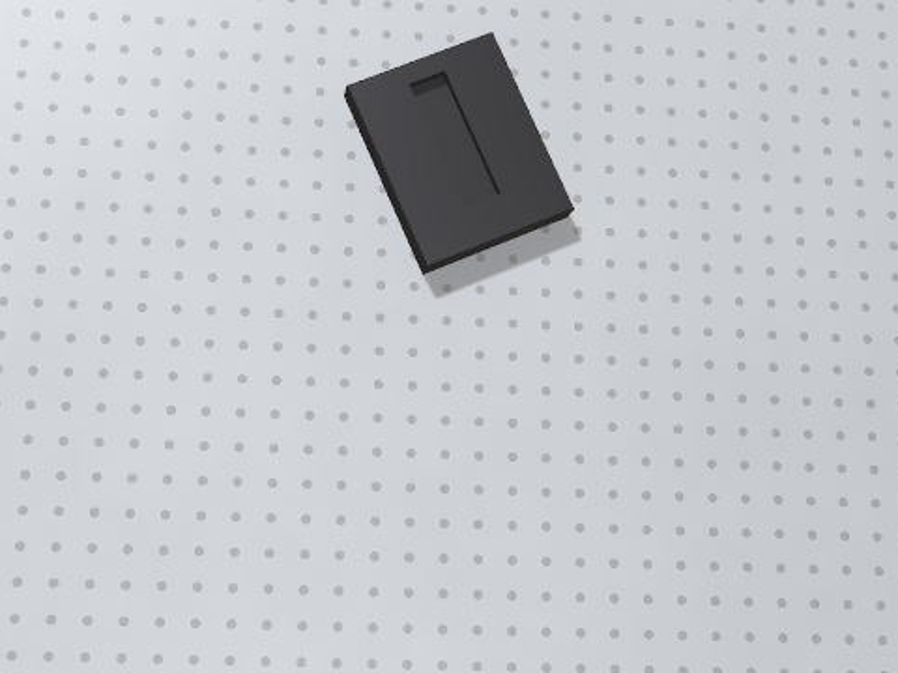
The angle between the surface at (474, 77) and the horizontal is 0 deg.
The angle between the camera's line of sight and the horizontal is 76 deg.
